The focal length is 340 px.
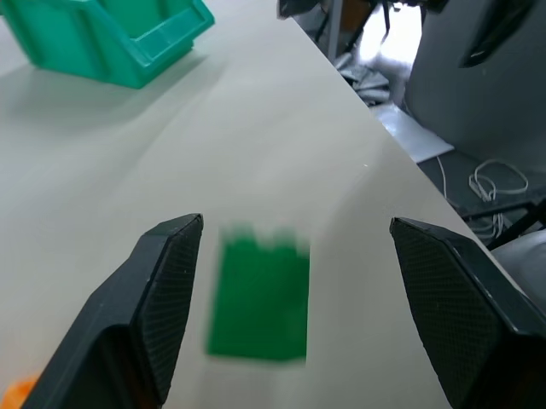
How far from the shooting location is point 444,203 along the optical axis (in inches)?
8.37

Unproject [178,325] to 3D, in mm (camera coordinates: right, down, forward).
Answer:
(-21, 27, 76)

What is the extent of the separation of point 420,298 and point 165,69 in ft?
1.126

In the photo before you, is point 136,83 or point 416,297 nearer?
point 416,297

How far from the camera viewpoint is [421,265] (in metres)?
0.084

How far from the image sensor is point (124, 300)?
6.0 centimetres

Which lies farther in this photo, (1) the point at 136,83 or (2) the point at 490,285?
(1) the point at 136,83

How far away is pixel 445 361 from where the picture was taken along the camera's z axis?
72 millimetres

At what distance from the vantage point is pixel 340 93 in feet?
1.026

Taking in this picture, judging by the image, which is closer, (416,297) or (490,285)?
(490,285)

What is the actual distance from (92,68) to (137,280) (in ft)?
1.097

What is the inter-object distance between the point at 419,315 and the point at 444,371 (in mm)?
16

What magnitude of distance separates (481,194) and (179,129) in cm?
103.1

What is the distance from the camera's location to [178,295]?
76 mm

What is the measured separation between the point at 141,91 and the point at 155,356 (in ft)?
1.003

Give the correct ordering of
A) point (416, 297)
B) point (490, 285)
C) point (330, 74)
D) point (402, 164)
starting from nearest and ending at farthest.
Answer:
1. point (490, 285)
2. point (416, 297)
3. point (402, 164)
4. point (330, 74)

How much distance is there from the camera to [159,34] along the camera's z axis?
0.322 metres

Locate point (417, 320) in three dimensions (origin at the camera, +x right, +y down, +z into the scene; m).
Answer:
(0.037, 0.030, 0.087)

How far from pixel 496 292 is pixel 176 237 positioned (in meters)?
0.066

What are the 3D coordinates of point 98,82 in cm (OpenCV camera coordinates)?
(-17.3, -12.2, 33.0)

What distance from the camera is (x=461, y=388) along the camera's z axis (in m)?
0.067

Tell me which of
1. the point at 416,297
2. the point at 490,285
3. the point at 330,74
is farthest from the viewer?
the point at 330,74

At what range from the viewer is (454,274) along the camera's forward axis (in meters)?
0.070
